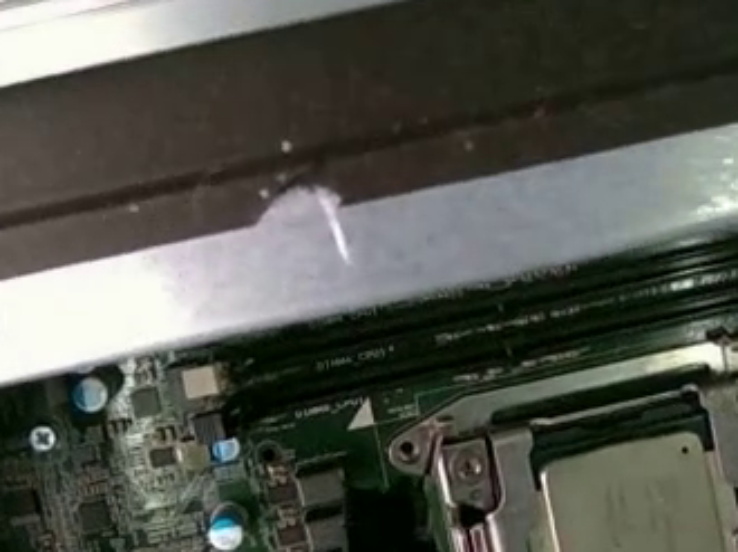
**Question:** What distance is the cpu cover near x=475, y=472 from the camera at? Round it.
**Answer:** Depth: 0.21 meters.

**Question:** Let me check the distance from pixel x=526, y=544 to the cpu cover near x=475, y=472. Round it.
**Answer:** Just about 0.02 meters.

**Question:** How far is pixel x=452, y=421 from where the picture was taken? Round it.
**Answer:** Pixel x=452, y=421 sits about 0.21 meters away.

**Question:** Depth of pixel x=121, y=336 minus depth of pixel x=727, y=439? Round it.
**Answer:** Roughly -0.15 meters.

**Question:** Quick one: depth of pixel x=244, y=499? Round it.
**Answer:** It's about 0.21 meters away.

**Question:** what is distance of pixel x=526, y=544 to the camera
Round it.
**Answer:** 0.21 meters, roughly.

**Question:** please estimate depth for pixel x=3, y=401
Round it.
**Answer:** About 0.21 meters.

